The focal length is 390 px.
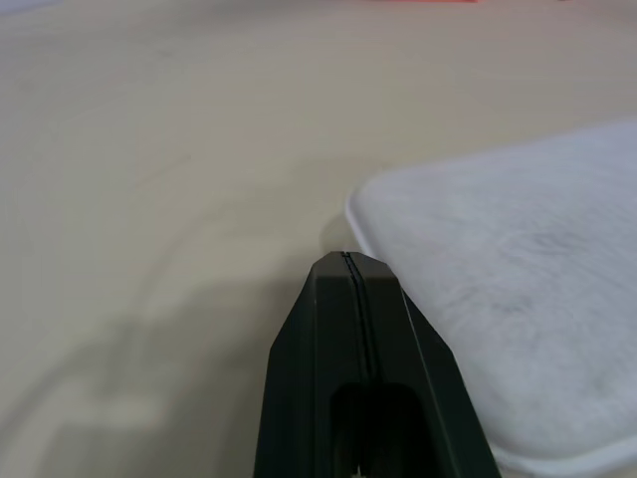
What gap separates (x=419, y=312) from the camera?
0.227 ft

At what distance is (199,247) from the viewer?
0.148m

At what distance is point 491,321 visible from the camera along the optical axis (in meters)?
0.089

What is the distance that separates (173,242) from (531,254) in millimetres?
122

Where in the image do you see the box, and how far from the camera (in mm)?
(519, 289), 96 mm

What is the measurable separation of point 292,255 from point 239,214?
3.3 centimetres

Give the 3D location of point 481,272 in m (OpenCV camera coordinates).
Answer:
(0.042, 0.008, 0.100)

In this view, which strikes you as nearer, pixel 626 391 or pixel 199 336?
pixel 626 391

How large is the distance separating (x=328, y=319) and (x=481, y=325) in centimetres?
4.2

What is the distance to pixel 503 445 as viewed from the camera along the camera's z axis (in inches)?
2.89

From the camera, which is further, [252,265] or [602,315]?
[252,265]

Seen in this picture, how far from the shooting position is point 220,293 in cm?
13.2

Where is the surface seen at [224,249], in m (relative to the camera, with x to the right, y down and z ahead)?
(-0.035, 0.003, 0.146)

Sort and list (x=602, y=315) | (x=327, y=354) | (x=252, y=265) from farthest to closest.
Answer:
(x=252, y=265) → (x=602, y=315) → (x=327, y=354)

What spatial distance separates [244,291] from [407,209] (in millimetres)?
60

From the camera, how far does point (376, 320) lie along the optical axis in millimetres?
65

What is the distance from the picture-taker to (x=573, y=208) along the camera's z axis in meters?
0.119

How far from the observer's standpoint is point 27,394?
0.113m
